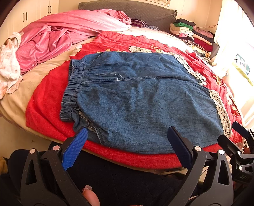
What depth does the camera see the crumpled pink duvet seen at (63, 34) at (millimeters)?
380

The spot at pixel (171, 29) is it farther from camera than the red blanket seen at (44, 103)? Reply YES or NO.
YES

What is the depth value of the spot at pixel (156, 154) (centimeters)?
16.4

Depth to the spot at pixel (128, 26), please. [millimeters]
915

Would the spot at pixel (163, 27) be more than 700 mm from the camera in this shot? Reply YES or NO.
YES

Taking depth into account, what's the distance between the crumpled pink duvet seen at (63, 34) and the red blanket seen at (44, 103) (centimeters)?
48.5

